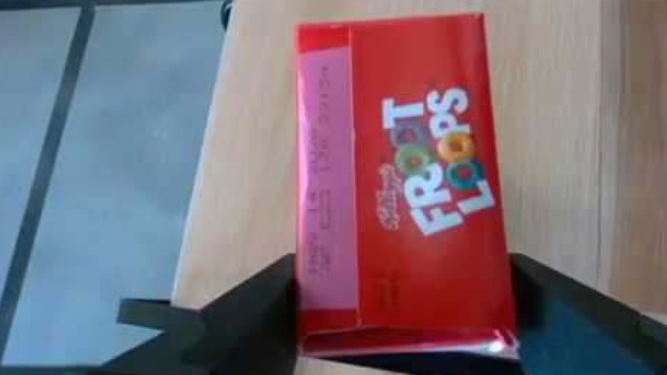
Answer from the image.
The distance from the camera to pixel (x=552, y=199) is 33.1 cm.
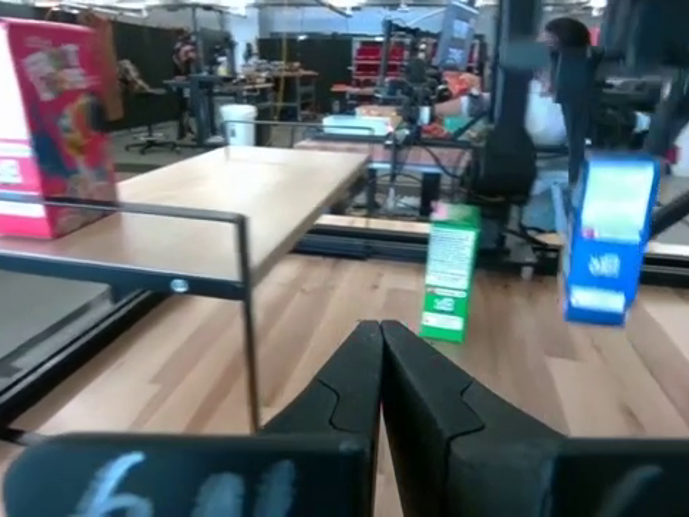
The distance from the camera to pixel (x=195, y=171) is 47.5 cm.
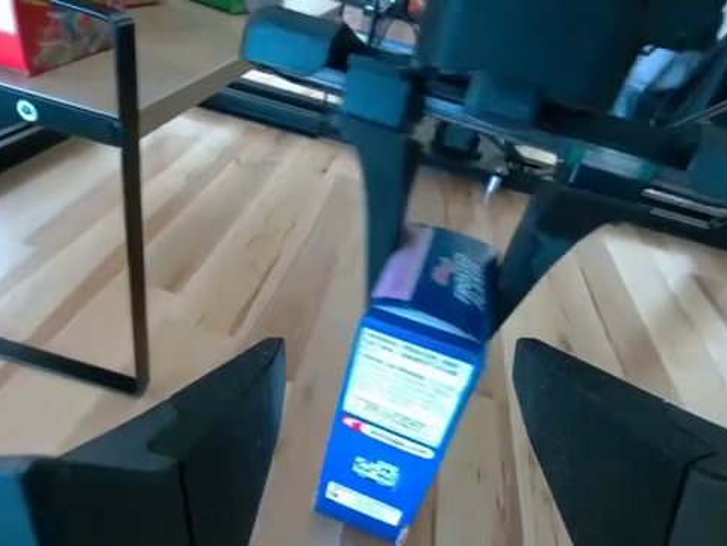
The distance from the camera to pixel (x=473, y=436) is 28.3 cm.
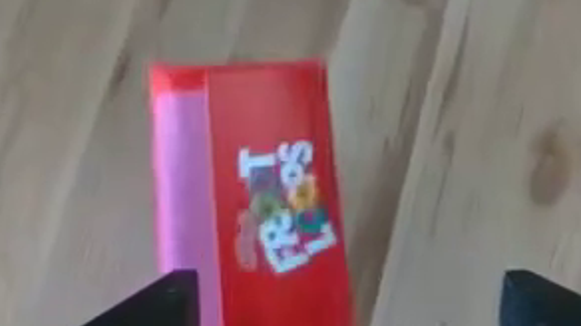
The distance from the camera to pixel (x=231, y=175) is 14.8 cm.
